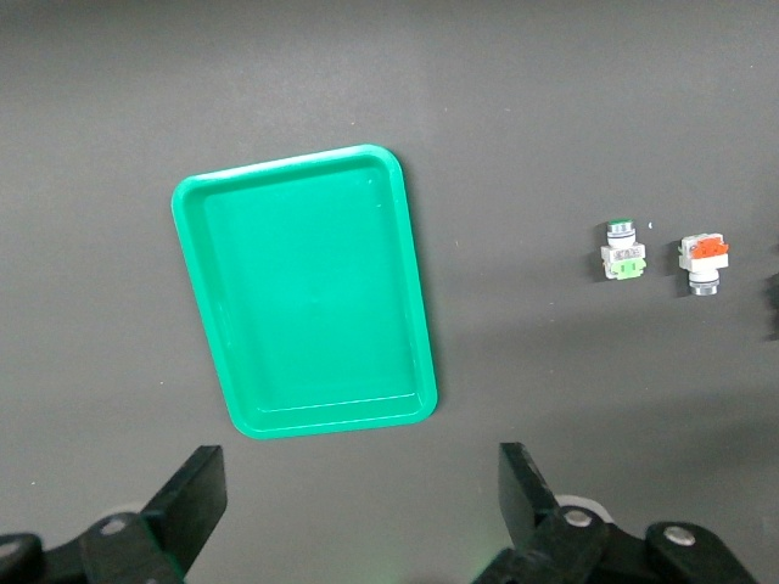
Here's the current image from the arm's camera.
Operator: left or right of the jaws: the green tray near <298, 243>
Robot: Left
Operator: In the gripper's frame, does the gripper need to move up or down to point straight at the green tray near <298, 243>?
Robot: Up
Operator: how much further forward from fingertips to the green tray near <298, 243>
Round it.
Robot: 40cm
